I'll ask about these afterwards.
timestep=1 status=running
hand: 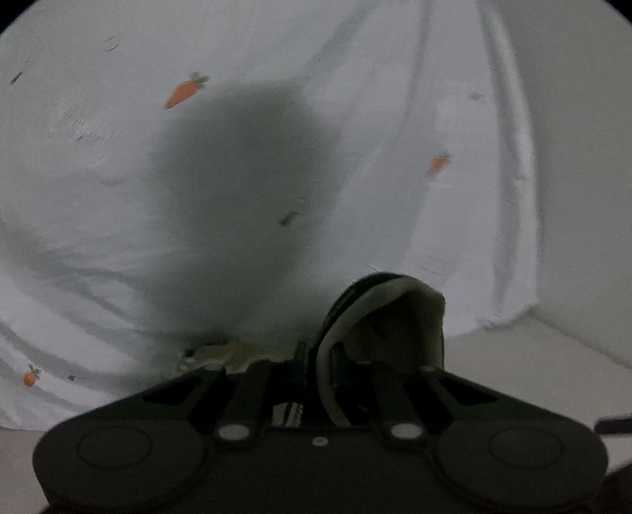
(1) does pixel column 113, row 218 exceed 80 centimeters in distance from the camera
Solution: no
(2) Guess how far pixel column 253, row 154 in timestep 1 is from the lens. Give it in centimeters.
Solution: 38 centimeters.
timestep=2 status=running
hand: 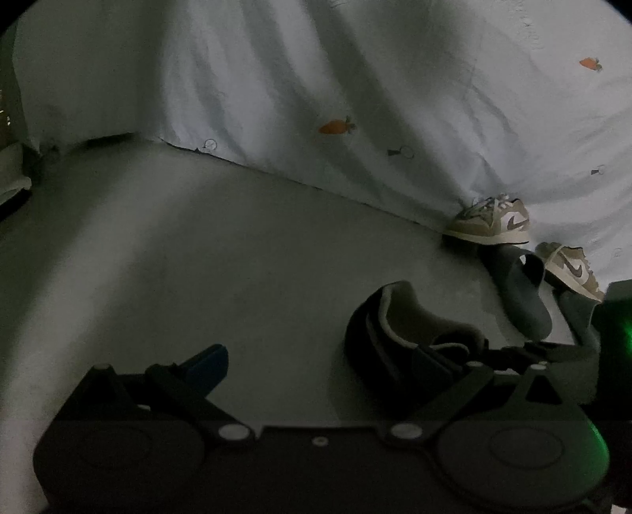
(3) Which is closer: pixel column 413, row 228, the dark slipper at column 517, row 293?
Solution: Going with the dark slipper at column 517, row 293.
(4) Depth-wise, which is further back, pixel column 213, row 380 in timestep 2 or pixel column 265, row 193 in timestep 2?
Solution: It's pixel column 265, row 193 in timestep 2.
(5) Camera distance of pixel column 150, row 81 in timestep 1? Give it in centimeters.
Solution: It's about 29 centimeters away.
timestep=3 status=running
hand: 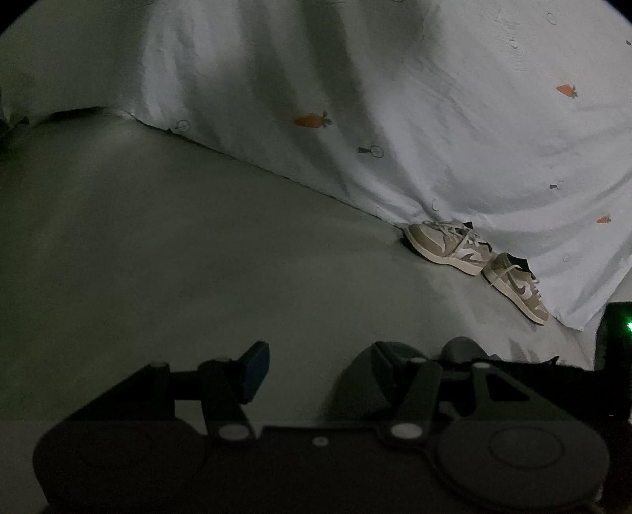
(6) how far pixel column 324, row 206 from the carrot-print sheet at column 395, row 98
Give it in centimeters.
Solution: ~26 centimeters
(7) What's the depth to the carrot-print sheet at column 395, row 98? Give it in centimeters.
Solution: 47 centimeters.
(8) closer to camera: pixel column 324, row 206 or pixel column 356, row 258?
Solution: Should be pixel column 356, row 258.
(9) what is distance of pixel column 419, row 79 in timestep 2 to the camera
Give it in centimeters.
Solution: It's 43 centimeters away.
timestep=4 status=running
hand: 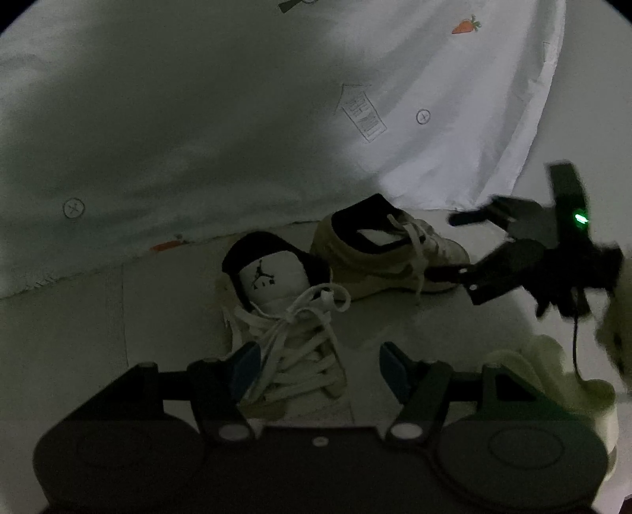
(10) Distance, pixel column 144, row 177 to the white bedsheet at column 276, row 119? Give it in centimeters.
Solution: 18 centimeters or so.
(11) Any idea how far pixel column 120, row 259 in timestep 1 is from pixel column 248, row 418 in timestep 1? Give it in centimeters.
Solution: 41 centimeters
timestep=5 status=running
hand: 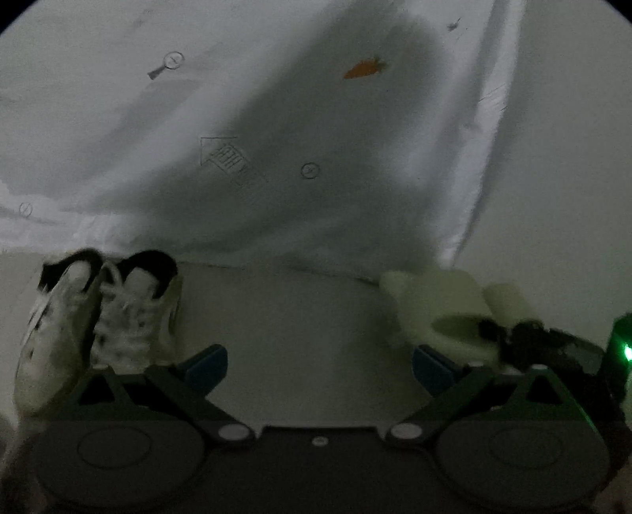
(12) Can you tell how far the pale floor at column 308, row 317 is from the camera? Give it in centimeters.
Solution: It's 43 centimeters away.
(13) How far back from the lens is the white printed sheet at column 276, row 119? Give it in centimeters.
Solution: Estimated at 39 centimeters.
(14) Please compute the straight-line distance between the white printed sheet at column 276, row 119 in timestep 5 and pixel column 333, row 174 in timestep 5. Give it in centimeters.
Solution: Roughly 13 centimeters in a straight line.
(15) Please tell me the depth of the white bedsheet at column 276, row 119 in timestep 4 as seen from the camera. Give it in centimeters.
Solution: Looks like 33 centimeters.
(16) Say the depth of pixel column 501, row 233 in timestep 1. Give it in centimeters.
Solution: 54 centimeters, roughly.
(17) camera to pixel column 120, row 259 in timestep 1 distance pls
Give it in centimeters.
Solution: That's 36 centimeters.
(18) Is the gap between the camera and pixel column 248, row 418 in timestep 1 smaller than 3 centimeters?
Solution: no
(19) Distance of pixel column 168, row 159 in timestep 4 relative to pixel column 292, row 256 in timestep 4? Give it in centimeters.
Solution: The distance is about 20 centimeters.
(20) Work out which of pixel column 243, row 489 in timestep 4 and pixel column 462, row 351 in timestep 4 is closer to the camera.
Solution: That would be pixel column 243, row 489 in timestep 4.
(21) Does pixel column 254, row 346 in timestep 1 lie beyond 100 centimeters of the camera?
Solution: no
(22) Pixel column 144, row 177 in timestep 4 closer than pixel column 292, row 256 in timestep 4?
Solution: no
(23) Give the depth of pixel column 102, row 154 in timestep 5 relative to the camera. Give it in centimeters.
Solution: Approximately 33 centimeters.
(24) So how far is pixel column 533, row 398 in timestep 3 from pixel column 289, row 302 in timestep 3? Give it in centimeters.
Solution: Just about 28 centimeters.
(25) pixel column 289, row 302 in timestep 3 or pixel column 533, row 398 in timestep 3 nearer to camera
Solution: Pixel column 533, row 398 in timestep 3 sits closer.
